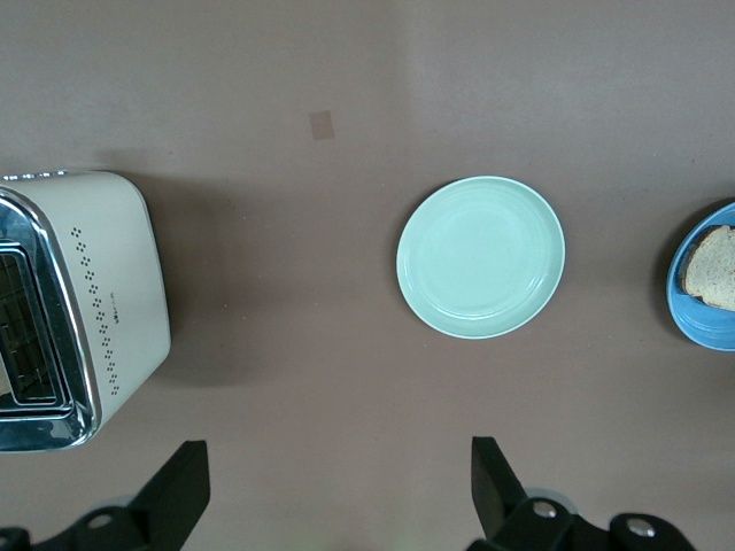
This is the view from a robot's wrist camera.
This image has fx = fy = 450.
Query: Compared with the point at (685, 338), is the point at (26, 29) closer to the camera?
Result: yes
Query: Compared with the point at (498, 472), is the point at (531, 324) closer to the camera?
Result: no
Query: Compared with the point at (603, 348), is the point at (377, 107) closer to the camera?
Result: yes
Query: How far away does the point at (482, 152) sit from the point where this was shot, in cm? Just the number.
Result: 51.0
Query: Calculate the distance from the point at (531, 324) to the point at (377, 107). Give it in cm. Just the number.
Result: 33.0
